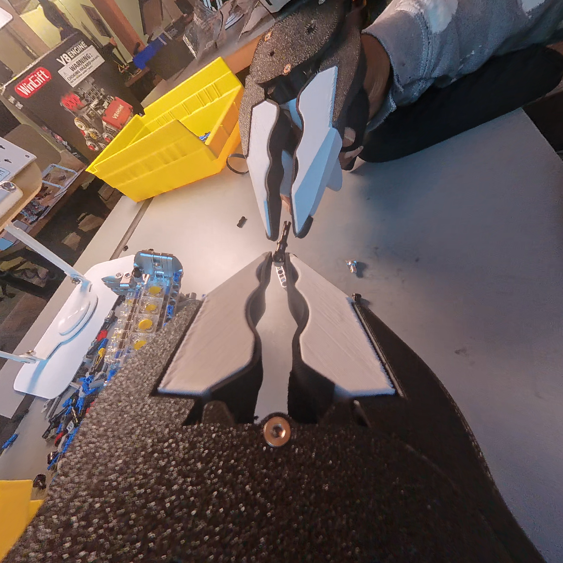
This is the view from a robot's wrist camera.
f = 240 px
- distance camera to the point at (510, 192) (cm): 18.0
- the point at (510, 192) to the point at (110, 383) straight line (cm): 26.8
- camera depth of the point at (110, 383) (cm): 6.6
- distance from camera to the point at (364, 341) (cm): 7.9
- range to the point at (53, 312) (cm): 44.2
